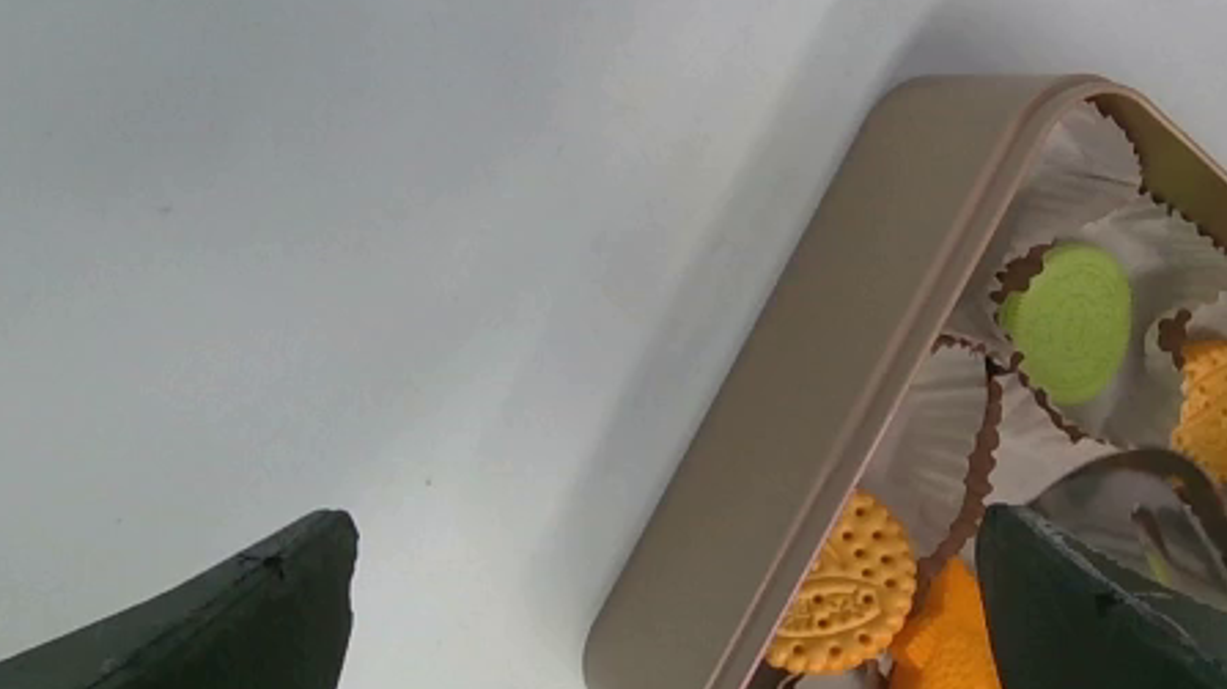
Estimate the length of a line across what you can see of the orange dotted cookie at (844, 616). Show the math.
Physical size: about 4.2 cm
Edges: (815, 672), (896, 520)
Size in pixels = sqrt((896 - 815)^2 + (672 - 520)^2) = 172 px
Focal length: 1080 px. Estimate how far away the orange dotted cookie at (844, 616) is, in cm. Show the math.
Distance = focal length * physical size / size in pixels = 1080 * 4.2 / 172 = 26.4 cm
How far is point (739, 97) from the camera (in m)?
0.24
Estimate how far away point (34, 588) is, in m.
0.21
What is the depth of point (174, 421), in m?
0.21
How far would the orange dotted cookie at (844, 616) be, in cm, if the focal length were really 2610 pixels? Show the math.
Distance = focal length * physical size / size in pixels = 2610 * 4.2 / 172 = 63.7 cm
